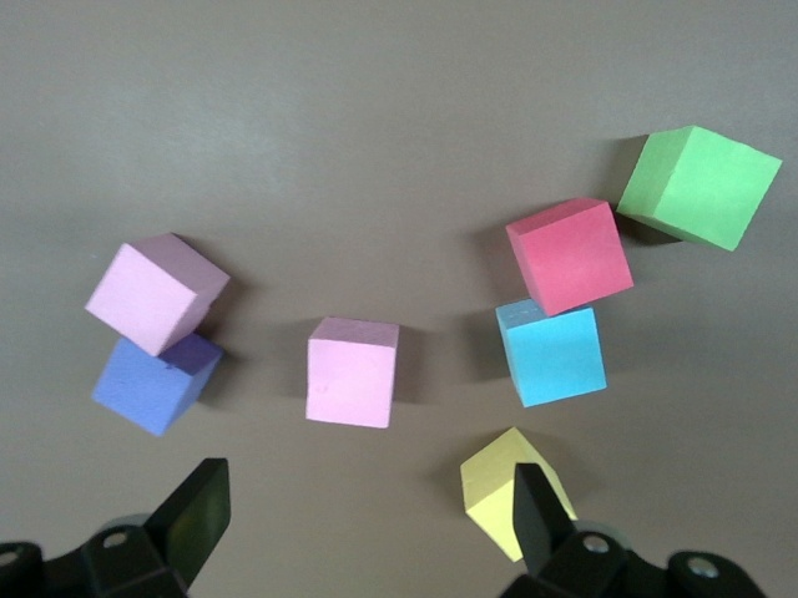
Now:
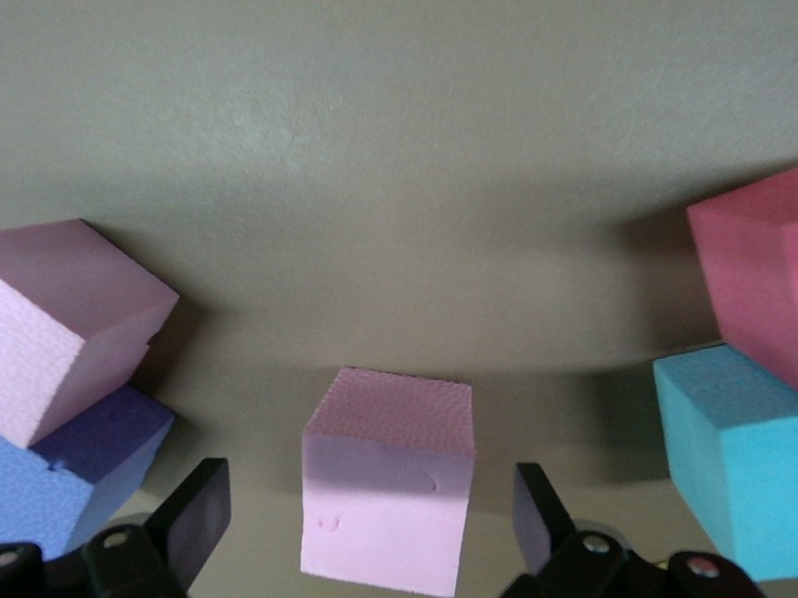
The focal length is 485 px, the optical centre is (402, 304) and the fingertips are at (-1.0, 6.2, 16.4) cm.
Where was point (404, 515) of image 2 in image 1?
[360, 381]
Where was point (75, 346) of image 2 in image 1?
[190, 297]
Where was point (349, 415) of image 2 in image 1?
[331, 332]
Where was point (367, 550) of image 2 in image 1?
[341, 403]
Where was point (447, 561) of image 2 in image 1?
[383, 406]
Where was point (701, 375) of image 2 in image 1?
[512, 311]
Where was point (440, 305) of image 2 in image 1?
[380, 279]
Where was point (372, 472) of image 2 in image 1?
[344, 358]
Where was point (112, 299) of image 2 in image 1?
[200, 276]
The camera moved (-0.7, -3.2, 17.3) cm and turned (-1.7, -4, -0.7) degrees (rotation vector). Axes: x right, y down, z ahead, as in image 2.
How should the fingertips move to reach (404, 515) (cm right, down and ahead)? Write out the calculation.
In image 1: (360, 381)
Lens distortion: small
With the camera's turn undone = (360, 381) rotated by (1.7, 4, 0.7) degrees = (393, 366)
Shift in y = 366 − 515 = -149 px
Pixels from centre = 366 − 304 = 62 px
Depth = (focal length × move down − pixels from centre × move ahead) ÷ shift = (485 × (-3.2) − 62 × 17.3) ÷ (-149) = (-1552 − 1072.6) ÷ (-149) = -2624.6 ÷ (-149) = 17.6 cm
Right of the camera = (x − centre x) × depth ÷ focal length = (404 − 402) × 17.6 ÷ 485 = 0.1 cm
Down from the camera = (y − centre y) × depth ÷ focal length = (515 − 304) × 17.6 ÷ 485 = 7.7 cm
Offset = (right, down, depth) − fingertips = (0.1, 7.7, 17.6) − (-1.0, 6.2, 16.4) = (1.1, 1.5, 1.2) cm
Would closing now pinch that exact spot? maybe
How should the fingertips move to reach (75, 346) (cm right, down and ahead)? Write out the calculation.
In image 1: (190, 297)
Lens distortion: small
With the camera's turn undone = (190, 297) rotated by (1.7, 4, 0.7) degrees = (229, 281)
Shift in x = 229 − 75 = 154 px
Pixels from centre = 229 − 402 = -173 px
Depth = (focal length × move right − pixels from centre × move ahead) ÷ shift = (485 × (-0.7) − (-173) × 17.3) ÷ 154 = (-339.5 − (-2992.9)) ÷ 154 = 2653.4 ÷ 154 = 17.2 cm
Right of the camera ≈ -11.8 cm
Down from the camera ≈ 1.5 cm
Offset = (right, down, depth) − fingertips = (-11.8, 1.5, 17.2) − (-1.0, 6.2, 16.4) = (-10.8, -4.7, 0.8) cm
Would closing now pinch that exact spot? no
